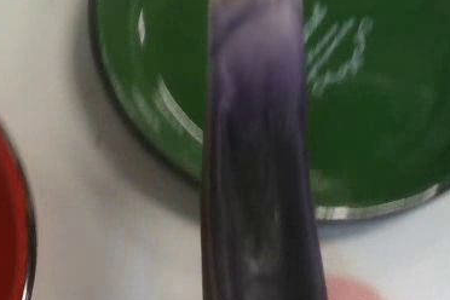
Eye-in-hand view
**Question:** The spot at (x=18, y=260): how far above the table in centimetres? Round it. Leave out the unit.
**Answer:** 3

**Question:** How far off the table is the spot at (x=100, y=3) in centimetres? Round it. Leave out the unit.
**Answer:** 3

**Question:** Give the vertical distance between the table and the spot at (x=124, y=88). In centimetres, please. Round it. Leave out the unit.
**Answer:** 3

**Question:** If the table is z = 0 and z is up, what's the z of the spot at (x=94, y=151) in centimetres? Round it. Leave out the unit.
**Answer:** 0

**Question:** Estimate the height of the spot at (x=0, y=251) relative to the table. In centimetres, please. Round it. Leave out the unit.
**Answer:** 2

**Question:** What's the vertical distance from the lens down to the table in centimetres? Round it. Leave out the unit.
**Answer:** 35

